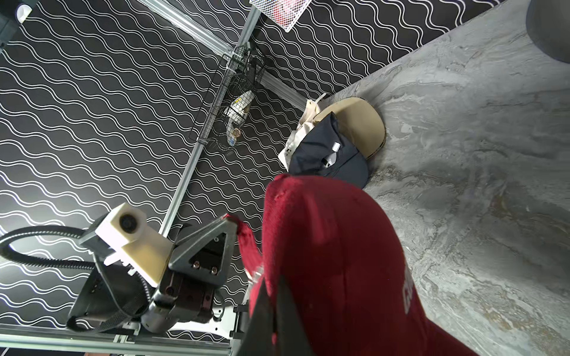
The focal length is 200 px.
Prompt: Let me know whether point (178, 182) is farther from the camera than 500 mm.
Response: Yes.

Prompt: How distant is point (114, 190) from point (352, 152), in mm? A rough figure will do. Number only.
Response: 740

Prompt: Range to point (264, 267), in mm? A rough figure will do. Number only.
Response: 89

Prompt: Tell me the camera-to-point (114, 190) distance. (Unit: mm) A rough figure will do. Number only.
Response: 652

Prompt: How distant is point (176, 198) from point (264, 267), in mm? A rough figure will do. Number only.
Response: 720

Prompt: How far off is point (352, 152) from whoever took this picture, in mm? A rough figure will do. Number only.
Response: 477

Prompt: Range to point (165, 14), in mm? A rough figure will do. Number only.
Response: 729

